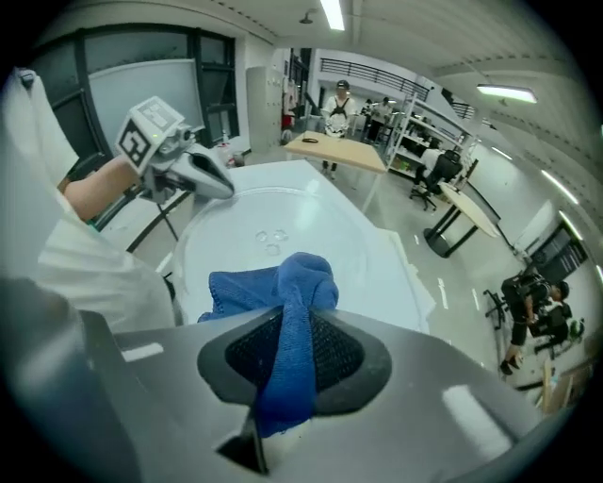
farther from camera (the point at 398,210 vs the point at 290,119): the point at 290,119
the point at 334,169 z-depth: 2.33 m
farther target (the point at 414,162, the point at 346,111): the point at 414,162
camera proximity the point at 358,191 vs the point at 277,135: the point at 358,191
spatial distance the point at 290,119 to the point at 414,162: 3.53 m
